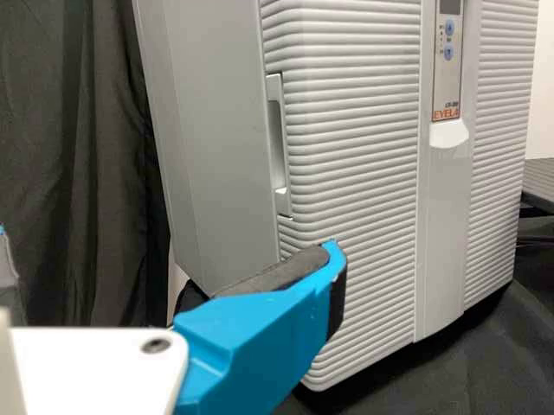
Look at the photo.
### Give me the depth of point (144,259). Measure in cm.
About 76.7 centimeters.

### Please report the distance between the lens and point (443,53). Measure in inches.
About 12.3 inches.

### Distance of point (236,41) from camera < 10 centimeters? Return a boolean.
False

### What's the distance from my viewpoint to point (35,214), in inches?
About 28.6 inches.

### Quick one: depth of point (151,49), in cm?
About 46.2 centimeters.

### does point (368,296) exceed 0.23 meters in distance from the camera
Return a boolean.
True

